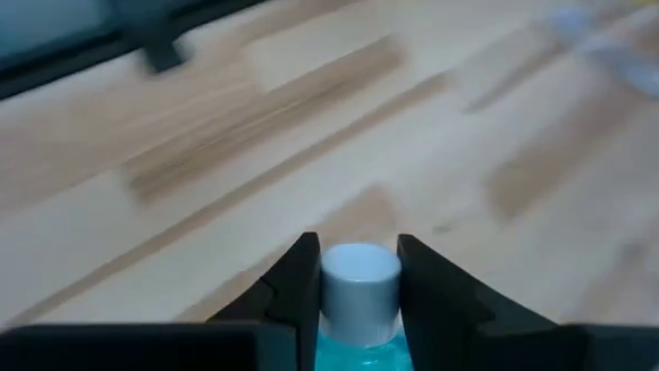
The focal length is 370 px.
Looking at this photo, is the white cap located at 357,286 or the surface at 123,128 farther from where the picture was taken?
The surface at 123,128
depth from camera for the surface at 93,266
7.1 inches
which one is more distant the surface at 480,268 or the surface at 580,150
The surface at 580,150
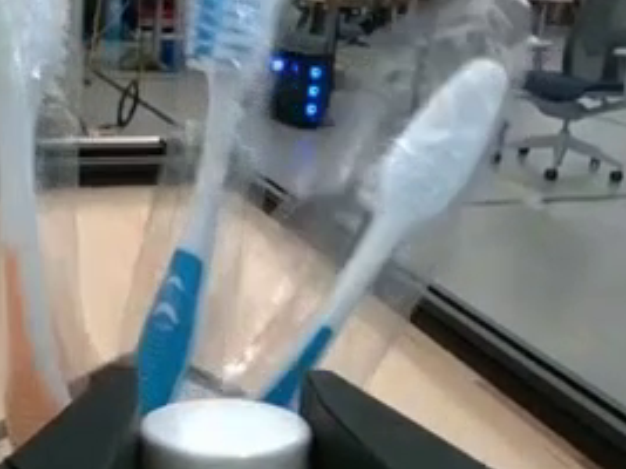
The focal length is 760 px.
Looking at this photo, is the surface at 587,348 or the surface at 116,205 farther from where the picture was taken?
The surface at 587,348
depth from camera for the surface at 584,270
128.9 inches
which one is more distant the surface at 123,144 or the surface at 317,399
The surface at 123,144
